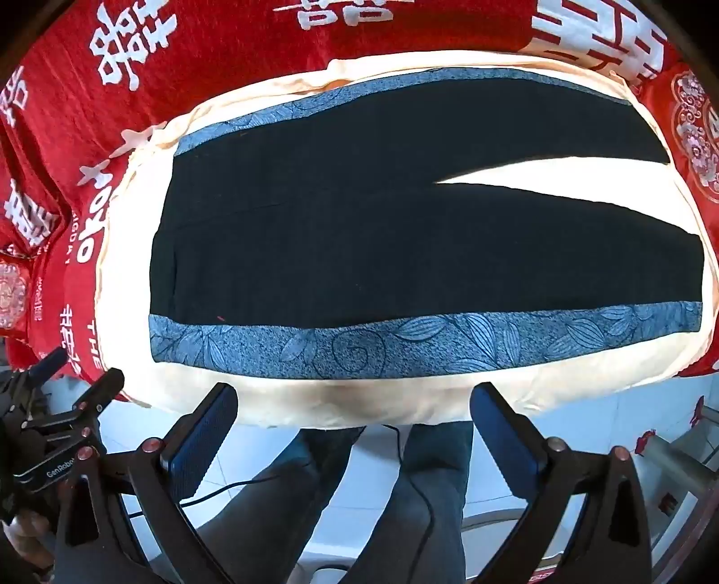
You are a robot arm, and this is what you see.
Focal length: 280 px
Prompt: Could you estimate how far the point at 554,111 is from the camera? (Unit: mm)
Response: 216

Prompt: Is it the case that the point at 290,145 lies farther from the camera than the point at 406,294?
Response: Yes

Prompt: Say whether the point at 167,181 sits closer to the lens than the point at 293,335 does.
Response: No

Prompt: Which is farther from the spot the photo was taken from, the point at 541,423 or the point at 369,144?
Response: point at 541,423

